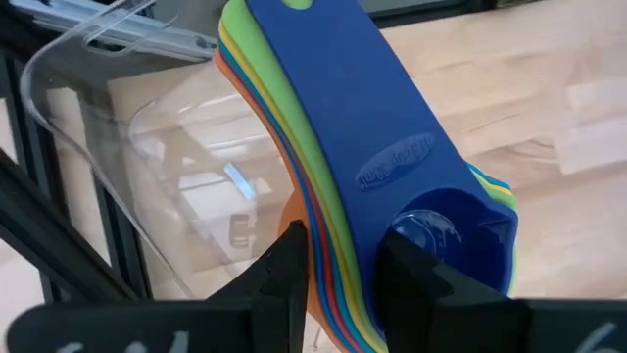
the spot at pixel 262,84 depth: 3.7 in.
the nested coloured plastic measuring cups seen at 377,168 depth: 3.6 in.
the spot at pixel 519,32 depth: 13.6 in.
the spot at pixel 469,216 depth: 4.2 in.
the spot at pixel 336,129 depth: 3.6 in.
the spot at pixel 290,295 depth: 2.4 in.
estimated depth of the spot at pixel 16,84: 10.5 in.
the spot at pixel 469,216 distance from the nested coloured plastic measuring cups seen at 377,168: 1.6 in.
